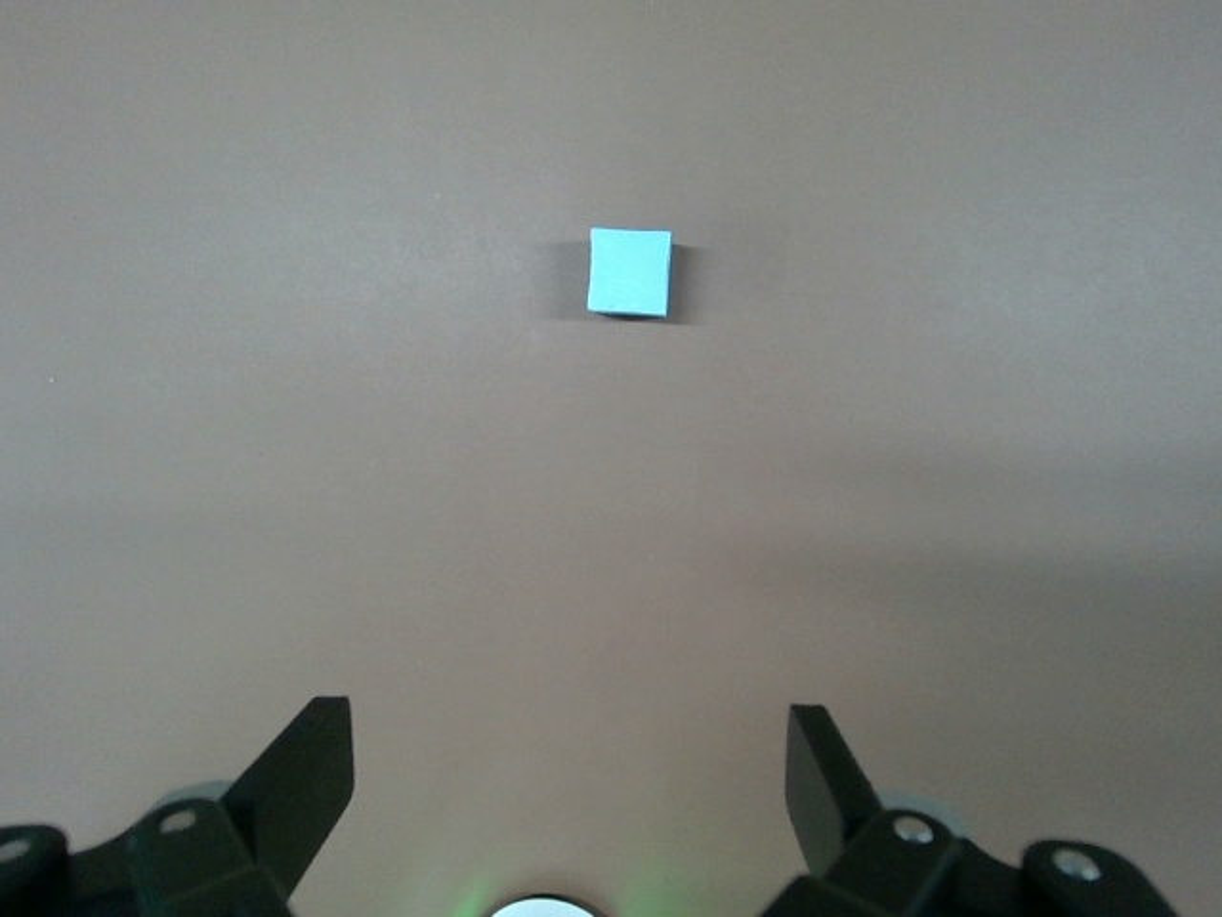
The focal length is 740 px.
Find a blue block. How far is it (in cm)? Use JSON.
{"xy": [631, 258], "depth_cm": 53.8}
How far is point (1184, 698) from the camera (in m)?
0.610
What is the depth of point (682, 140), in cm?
57.6
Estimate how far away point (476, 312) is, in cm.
60.7
